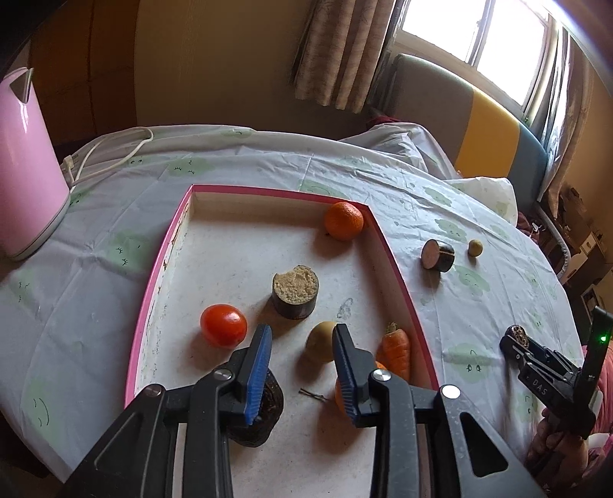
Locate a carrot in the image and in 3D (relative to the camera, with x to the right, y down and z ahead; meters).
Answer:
(397,351), at (0.069, 0.060, 0.152)

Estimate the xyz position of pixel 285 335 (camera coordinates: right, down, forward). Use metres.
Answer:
(-0.011, 0.048, 0.161)

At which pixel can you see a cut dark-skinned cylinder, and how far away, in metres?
(295,291), 0.158 metres

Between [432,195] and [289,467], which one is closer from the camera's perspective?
[289,467]

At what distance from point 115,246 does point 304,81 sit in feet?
3.275

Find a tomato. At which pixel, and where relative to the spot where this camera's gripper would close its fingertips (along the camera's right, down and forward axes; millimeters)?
[223,325], offset (-46, -1, 1)

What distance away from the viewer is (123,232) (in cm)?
18.8

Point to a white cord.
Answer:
(132, 154)

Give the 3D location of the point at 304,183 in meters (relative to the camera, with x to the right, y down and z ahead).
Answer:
(0.004, -0.109, 0.294)

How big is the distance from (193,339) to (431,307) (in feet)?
0.706

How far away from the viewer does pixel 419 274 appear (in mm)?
237

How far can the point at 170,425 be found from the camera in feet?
0.194

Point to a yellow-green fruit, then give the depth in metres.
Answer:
[320, 343], 0.140 metres

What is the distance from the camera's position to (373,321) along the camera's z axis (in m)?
0.183

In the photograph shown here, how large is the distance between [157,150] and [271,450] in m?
0.412

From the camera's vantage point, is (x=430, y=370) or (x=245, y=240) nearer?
(x=430, y=370)

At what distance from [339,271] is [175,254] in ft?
0.471

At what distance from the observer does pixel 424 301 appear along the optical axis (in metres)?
0.213

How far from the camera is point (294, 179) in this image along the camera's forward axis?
29.6 cm

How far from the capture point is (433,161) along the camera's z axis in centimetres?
65.3

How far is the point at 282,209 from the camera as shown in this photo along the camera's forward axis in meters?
0.233

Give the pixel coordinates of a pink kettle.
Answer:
(27, 165)

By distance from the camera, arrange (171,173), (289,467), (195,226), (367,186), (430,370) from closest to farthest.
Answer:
(289,467) < (430,370) < (195,226) < (171,173) < (367,186)
